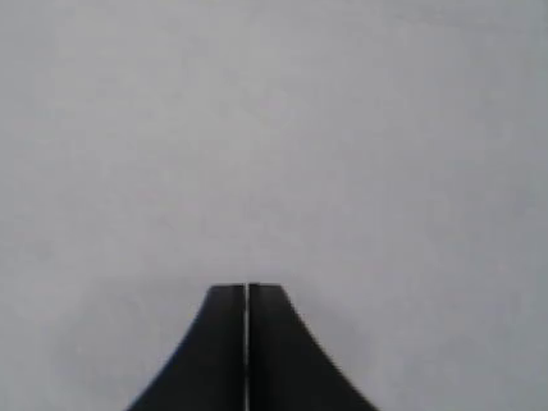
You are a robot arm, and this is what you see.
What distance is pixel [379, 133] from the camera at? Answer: Roughly 27.1 centimeters.
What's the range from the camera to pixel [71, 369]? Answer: Roughly 22.7 centimeters.
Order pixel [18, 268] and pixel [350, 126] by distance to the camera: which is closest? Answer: Pixel [18, 268].
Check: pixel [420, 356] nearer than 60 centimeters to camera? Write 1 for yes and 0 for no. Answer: 1
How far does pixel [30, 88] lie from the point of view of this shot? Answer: Roughly 22.8 centimeters.
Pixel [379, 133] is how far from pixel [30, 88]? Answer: Roughly 14.3 centimeters.
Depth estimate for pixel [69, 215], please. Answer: Roughly 23.0 centimeters.
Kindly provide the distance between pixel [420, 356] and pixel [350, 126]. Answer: Roughly 9.9 centimeters.
